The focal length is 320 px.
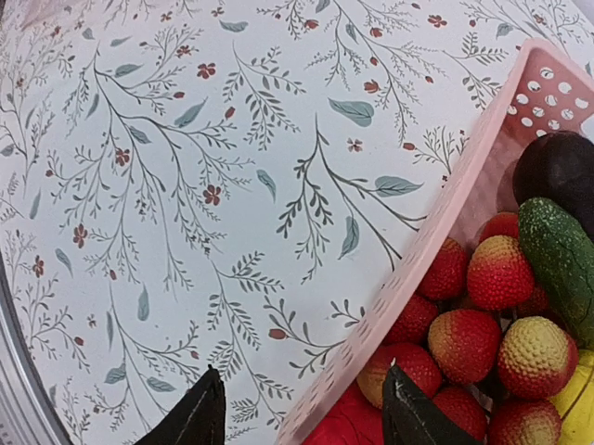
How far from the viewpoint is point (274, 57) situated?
0.732 ft

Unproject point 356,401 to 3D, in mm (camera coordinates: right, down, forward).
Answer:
(28, 87, 133)

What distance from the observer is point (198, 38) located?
9.18 inches

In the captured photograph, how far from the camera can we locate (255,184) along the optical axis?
209mm

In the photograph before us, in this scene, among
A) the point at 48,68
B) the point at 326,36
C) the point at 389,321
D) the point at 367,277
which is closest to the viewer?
the point at 389,321

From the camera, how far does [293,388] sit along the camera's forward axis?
187mm

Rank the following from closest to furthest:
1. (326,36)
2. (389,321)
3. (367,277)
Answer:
(389,321), (367,277), (326,36)

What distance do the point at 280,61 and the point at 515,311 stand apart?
0.229 m

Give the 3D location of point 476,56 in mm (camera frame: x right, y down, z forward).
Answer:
(149, -137, 211)

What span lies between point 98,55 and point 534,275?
389mm

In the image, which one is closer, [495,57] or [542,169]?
[542,169]

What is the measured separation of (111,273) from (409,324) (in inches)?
8.17

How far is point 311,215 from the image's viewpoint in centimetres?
20.3

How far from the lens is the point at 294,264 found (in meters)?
0.199

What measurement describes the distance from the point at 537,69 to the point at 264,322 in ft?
0.763

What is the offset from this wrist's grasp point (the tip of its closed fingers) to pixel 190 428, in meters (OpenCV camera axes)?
(-0.027, -0.002, -0.031)

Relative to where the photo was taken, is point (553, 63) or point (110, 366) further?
point (110, 366)

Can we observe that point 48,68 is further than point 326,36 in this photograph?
Yes

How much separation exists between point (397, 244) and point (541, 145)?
11.1 cm

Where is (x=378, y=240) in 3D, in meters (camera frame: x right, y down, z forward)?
(0.051, 0.013, 0.197)

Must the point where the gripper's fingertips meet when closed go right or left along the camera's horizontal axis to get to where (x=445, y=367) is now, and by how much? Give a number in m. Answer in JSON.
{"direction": "right", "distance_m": 0.067}

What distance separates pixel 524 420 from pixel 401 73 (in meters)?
0.233

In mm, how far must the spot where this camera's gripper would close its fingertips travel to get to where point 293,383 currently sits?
109

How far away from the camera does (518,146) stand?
0.194 meters

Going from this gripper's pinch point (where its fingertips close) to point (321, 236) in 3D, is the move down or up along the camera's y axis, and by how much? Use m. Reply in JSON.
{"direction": "up", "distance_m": 0.042}

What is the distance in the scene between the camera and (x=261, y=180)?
0.209 m

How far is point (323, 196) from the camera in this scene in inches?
8.04
